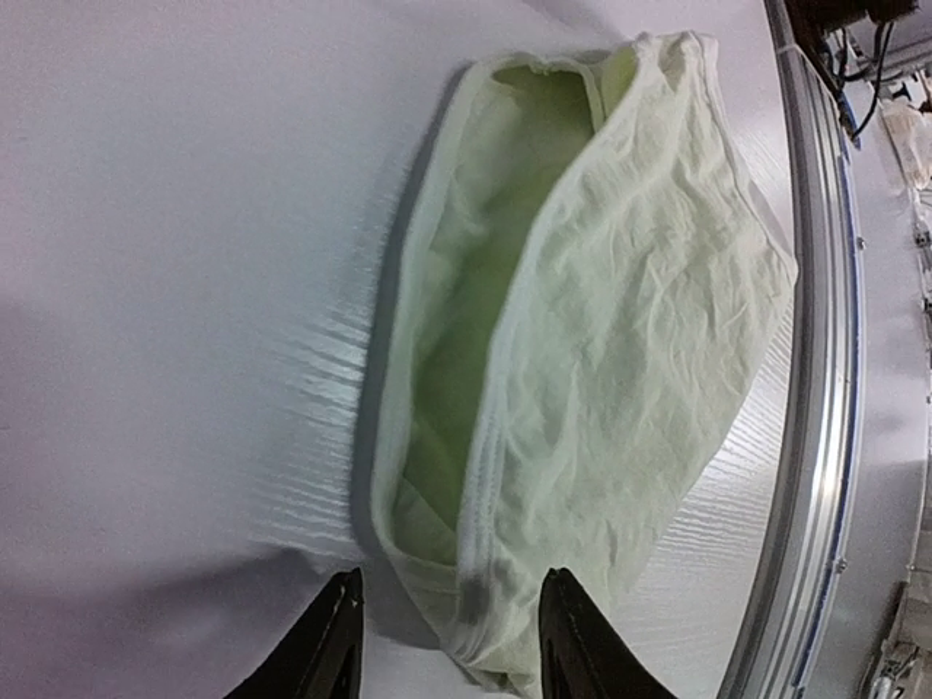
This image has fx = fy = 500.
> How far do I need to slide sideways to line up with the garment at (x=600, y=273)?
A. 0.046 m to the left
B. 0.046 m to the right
B.
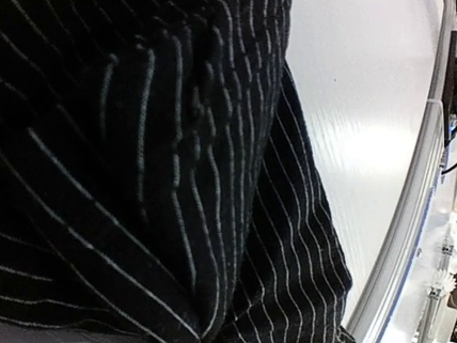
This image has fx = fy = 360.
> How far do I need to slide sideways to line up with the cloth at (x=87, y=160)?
0.017 m to the left
